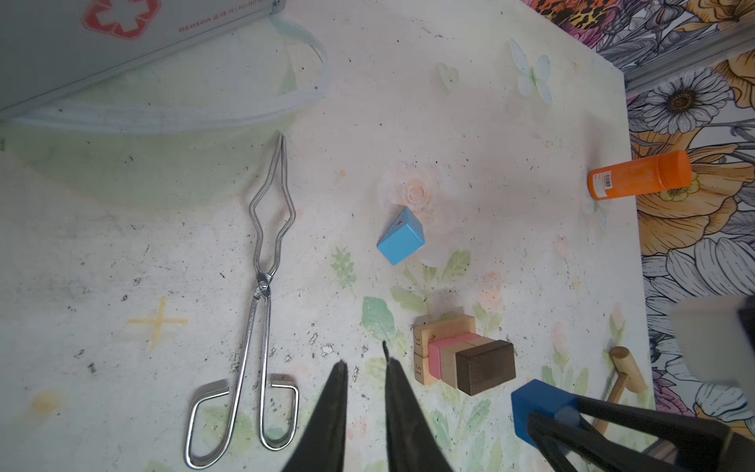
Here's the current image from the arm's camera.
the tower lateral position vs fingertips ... right: 7.6 centimeters
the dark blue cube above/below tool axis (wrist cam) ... down: 9.2 centimeters
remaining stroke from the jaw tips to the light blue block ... 16.3 centimeters
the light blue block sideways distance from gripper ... right: 3.3 centimeters
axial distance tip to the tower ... 10.7 centimeters
